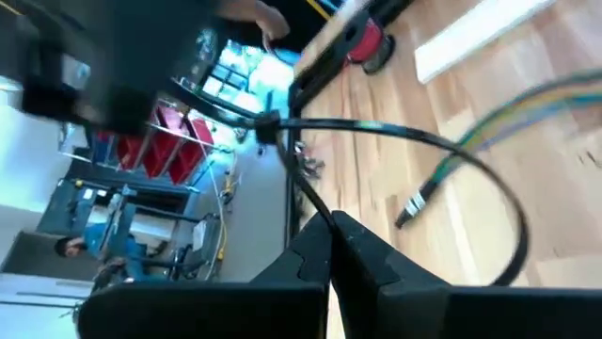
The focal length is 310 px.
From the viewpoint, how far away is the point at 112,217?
11.178 feet

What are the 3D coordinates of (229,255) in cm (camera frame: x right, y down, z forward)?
(-78.6, 88.0, 322.4)

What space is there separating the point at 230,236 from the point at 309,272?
349.5 cm

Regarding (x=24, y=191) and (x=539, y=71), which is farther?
(x=24, y=191)

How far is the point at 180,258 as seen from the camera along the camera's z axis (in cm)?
390.9

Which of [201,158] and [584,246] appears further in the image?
[201,158]

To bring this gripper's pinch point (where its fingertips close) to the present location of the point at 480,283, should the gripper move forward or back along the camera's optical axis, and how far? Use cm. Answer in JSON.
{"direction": "forward", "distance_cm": 14.7}

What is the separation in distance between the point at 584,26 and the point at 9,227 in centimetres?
508.4

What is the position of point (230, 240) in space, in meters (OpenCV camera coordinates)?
(-0.806, 0.748, 3.350)

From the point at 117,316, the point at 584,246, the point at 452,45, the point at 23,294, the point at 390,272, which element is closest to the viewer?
the point at 117,316

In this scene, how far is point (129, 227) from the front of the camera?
3479mm

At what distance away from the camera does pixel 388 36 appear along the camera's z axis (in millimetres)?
474

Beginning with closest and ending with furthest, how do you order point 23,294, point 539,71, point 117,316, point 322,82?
point 117,316 < point 539,71 < point 322,82 < point 23,294

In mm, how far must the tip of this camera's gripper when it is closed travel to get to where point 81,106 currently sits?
139

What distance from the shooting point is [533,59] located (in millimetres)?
275

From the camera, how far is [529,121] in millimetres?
263

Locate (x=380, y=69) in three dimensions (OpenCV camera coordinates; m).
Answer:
(0.116, -0.158, 0.464)

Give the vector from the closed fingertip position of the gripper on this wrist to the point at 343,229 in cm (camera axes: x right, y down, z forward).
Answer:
(0.1, -0.3, -2.2)

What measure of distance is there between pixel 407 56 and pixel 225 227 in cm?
348.1

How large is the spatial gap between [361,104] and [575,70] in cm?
26.9

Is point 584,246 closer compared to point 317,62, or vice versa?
point 584,246

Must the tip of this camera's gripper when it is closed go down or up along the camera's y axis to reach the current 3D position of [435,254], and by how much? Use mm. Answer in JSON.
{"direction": "down", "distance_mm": 62}

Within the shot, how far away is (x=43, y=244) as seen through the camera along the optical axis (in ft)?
11.885

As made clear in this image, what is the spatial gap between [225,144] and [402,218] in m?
4.193

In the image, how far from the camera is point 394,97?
420 mm

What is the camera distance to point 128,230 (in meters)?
3.475

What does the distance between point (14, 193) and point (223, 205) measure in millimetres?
2496
